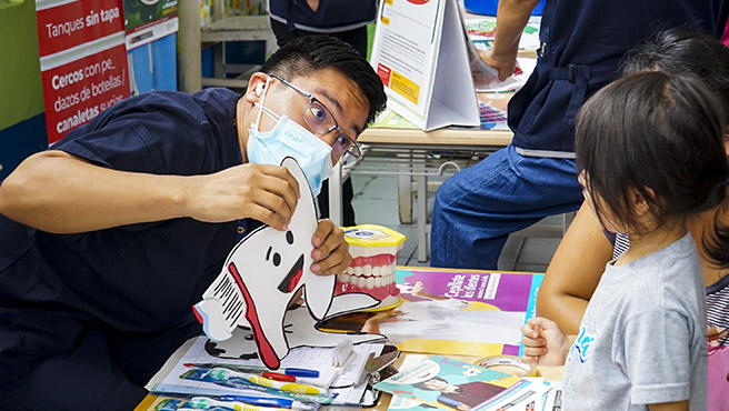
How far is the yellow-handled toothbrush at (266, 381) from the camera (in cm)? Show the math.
Edges: (208, 372), (322, 393)
Actual size parallel to the image plane ≈ 19.1 cm
Size in the image = √((322 − 208)² + (393 − 372)²) = 116 px
Focal length ≈ 870 px
Distance from the camera = focal length × actual size ÷ size in the image = 870 × 19.1 ÷ 116 = 143.2 cm
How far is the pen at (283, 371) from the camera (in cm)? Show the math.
Edges: (184, 364), (318, 375)
Actual size parallel to the image plane ≈ 23.0 cm
Size in the image = √((318 − 184)² + (375 − 364)²) = 134 px
Distance from the camera = focal length × actual size ÷ size in the image = 870 × 23.0 ÷ 134 = 149.3 cm
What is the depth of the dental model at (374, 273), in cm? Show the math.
Edges: (374, 224), (375, 310)
Actual size parallel to the image plane ≈ 17.6 cm
Size in the image = √((375 − 374)² + (310 − 224)²) = 86 px
Distance from the camera = focal length × actual size ÷ size in the image = 870 × 17.6 ÷ 86 = 178.0 cm
